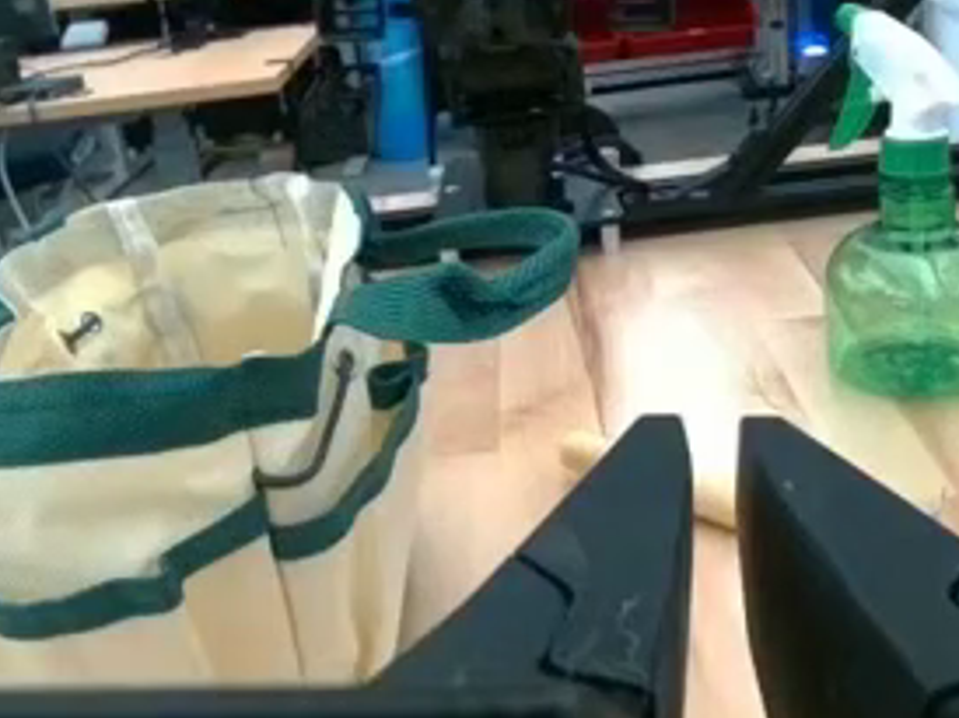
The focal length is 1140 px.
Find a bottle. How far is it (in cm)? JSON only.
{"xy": [922, 267], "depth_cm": 49.9}
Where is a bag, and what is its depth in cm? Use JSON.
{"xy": [180, 376], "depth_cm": 25.8}
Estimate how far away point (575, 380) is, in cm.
56.8
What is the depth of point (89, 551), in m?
0.259
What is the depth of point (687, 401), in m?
0.536
